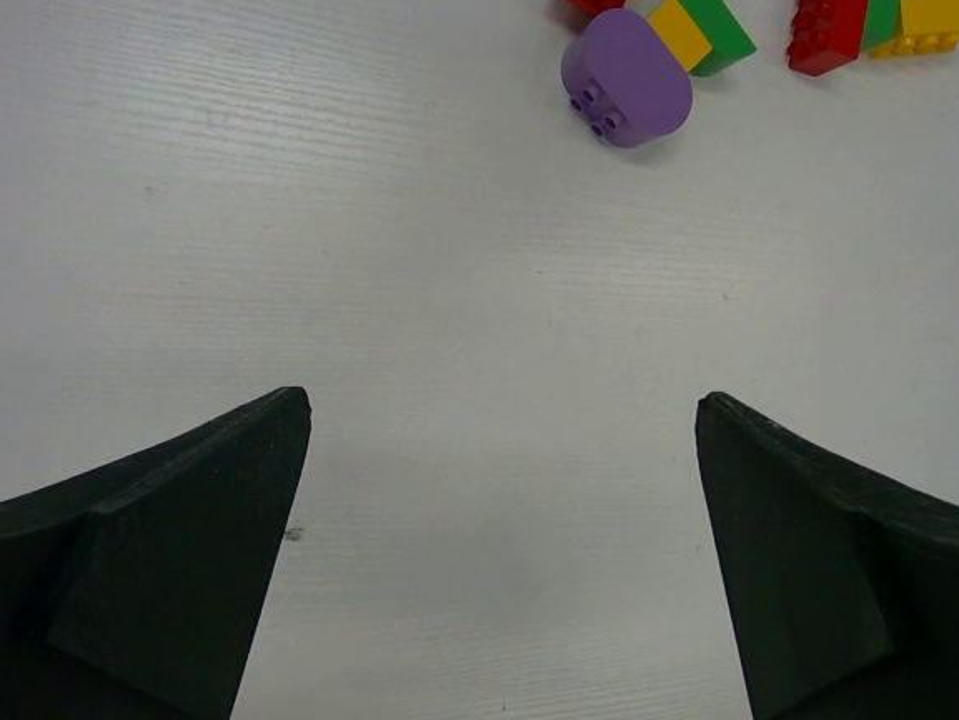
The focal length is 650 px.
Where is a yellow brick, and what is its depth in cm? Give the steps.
Pixel: (670, 20)
Edges: (660, 7), (701, 61)
Size in pixels = √((701 - 660)² + (61 - 7)²) = 68 px
Real size ≈ 3.1 cm
Depth = focal length · real size / size in pixels = 650 · 3.1 / 68 = 29.6 cm
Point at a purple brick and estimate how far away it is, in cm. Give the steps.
Pixel: (621, 77)
Edges: (583, 31), (666, 134)
Size in pixels = √((666 - 583)² + (134 - 31)²) = 132 px
Real size ≈ 5.9 cm
Depth = focal length · real size / size in pixels = 650 · 5.9 / 132 = 29.1 cm
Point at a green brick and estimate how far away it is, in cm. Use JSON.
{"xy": [730, 40], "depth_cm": 30.9}
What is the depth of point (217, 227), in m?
0.28
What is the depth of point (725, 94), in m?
0.34
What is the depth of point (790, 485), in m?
0.10
